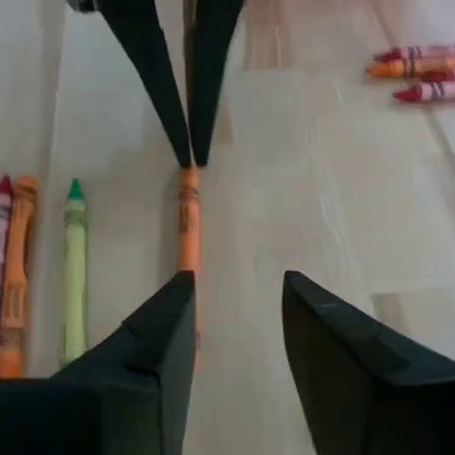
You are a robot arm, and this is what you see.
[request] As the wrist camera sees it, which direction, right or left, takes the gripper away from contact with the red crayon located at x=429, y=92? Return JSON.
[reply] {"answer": "left"}
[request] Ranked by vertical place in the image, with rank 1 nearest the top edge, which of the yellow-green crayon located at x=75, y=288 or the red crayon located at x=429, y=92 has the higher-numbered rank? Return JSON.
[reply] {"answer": "the yellow-green crayon"}
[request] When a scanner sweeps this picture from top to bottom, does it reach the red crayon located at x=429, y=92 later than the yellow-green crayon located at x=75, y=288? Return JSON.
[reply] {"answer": "no"}
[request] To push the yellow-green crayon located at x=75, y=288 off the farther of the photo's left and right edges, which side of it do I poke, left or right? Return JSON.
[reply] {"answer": "left"}
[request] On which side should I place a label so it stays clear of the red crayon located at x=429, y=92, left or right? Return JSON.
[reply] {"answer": "left"}
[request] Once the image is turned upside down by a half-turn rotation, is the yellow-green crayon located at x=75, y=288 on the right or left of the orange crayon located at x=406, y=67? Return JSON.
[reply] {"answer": "right"}
